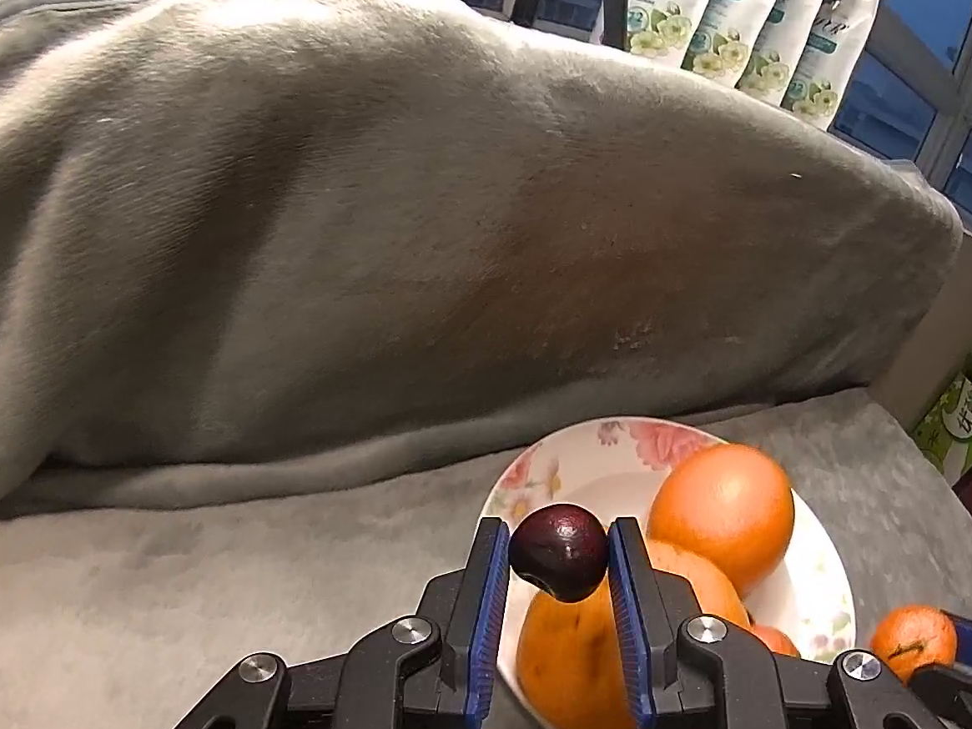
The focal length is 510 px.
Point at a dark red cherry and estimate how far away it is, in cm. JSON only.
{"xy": [559, 552], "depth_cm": 11.0}
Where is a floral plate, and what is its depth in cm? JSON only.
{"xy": [828, 581], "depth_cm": 21.4}
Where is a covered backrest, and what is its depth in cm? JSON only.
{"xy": [319, 223], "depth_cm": 15.0}
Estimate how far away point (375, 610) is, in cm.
18.1
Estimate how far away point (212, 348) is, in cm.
16.4
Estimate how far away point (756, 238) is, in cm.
23.9
